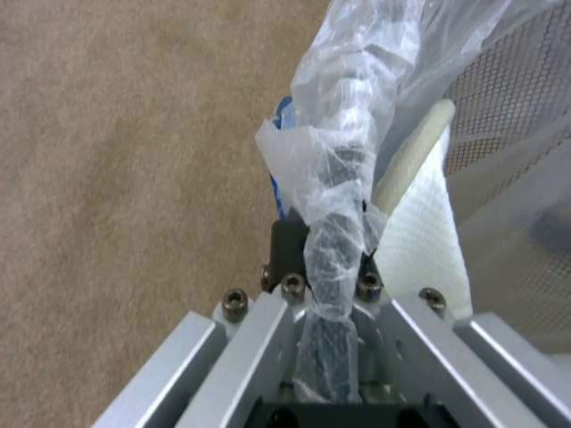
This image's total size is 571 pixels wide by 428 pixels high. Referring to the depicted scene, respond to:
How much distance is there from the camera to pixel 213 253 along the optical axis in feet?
1.35

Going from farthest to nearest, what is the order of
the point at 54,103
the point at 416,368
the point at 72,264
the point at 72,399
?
the point at 54,103
the point at 72,264
the point at 72,399
the point at 416,368

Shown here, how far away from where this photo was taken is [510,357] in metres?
0.07

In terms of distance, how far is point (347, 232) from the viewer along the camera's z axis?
0.10 meters

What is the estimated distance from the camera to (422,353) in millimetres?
76

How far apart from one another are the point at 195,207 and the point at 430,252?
0.35 metres

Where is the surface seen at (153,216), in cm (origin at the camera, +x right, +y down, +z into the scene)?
(-19.1, 0.0, 41.5)

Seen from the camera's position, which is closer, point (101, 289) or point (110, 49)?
point (101, 289)

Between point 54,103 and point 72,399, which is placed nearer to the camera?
point 72,399

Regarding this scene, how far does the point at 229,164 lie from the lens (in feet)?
1.49

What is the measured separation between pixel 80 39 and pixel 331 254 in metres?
0.57

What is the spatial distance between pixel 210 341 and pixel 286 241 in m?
0.05

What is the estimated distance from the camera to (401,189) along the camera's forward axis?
0.13 meters

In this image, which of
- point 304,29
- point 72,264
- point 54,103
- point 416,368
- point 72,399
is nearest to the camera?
point 416,368

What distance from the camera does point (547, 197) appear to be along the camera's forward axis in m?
0.18

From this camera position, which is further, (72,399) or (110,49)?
(110,49)

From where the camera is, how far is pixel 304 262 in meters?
0.11

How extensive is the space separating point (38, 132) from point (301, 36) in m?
0.45

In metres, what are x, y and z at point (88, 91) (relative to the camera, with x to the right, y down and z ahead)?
(-0.314, -0.149, 0.458)

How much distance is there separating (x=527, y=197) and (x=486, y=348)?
150 mm

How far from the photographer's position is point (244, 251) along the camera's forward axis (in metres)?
0.42

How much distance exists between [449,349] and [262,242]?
14.17 inches

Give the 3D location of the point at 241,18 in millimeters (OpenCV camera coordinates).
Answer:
(-82, -275, 538)
